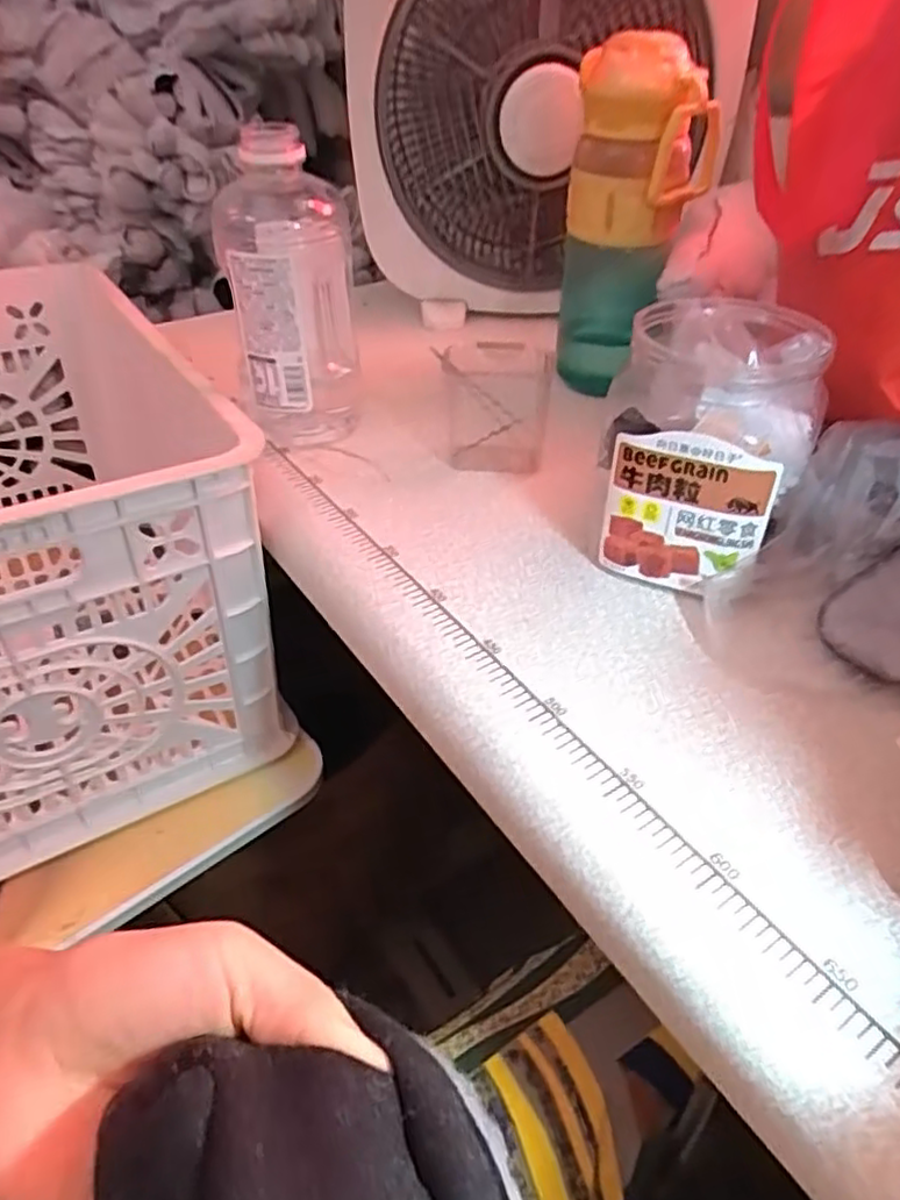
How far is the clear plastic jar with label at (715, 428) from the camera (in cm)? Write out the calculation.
Opposite edges: (700, 297), (700, 593)
Physical size ≈ 16.1 cm
Size in pixels = 593 - 297 = 296 px
Focal length ≈ 750 px
Distance = focal length · physical size / size in pixels = 750 · 16.1 / 296 = 40.8 cm
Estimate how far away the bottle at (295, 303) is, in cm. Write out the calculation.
Opposite edges: (265, 122), (312, 444)
Physical size ≈ 22.8 cm
Size in pixels = √((312 - 265)² + (444 - 122)²) = 325 px
Distance = focal length · physical size / size in pixels = 750 · 22.8 / 325 = 52.6 cm
